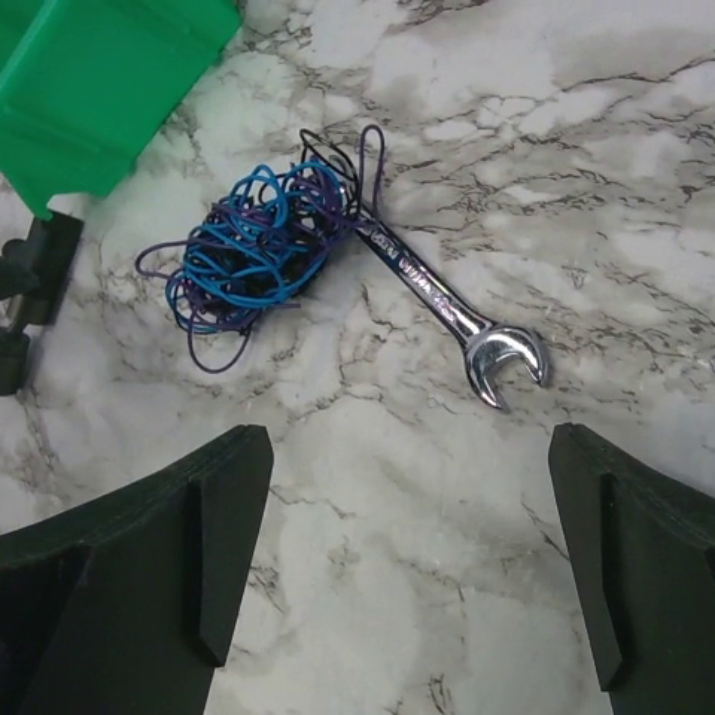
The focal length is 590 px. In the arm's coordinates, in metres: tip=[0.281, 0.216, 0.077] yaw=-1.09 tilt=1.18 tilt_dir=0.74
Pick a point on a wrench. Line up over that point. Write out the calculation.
Wrench: pixel (452, 306)
Going straight down, the gripper lands at: (512, 452)
Offset right in the picture: about -0.019 m
Offset up in the picture: about 0.055 m
Picture right, in the arm's axes = (cos(yaw), sin(yaw)) = (cos(-1.09), sin(-1.09)) = (0.462, -0.887)
Picture up, in the arm's axes = (-sin(yaw), cos(yaw)) = (0.887, 0.462)
Move = offset right * picture right + offset up * picture up = -0.019 * (0.462, -0.887) + 0.055 * (0.887, 0.462) = (0.040, 0.042) m
Goal = tip + move = (0.281, 0.216) + (0.040, 0.042) = (0.321, 0.258) m
Length of the move = sqrt(0.040^2 + 0.042^2) = 0.058 m
Already lined up (within 0.02 m)? 0.058 >= 0.02, so no
